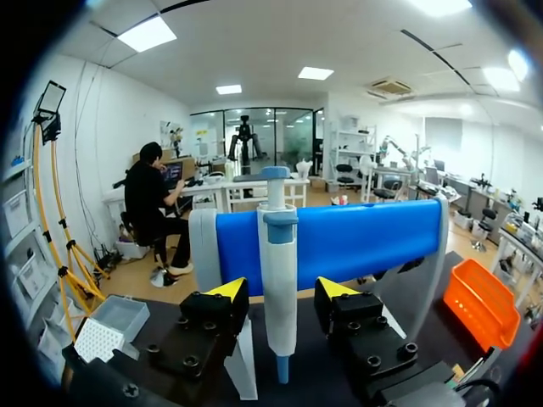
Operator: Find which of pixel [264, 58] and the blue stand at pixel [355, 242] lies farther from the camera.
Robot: pixel [264, 58]
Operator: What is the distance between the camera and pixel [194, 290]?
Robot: 1.31m
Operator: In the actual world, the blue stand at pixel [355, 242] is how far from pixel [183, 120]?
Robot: 5.64m
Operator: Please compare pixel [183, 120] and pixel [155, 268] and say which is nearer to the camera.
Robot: pixel [155, 268]
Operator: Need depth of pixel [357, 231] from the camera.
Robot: 0.14m
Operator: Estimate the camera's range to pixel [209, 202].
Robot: 3.09m
